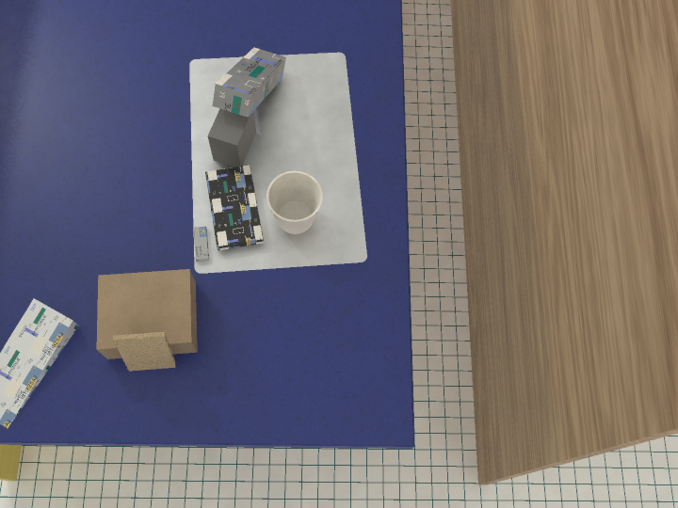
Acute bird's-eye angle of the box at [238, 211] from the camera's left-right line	79 deg
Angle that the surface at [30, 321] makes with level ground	10 deg
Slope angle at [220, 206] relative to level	0 deg
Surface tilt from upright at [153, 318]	90 deg
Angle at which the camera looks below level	69 deg
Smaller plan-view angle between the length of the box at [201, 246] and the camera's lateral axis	83 deg
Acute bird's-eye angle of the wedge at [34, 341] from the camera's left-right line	62 deg
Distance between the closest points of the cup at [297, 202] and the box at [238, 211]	0.023 m
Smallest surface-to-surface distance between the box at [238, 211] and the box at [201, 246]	0.011 m
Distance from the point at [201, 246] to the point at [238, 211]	0.078 m
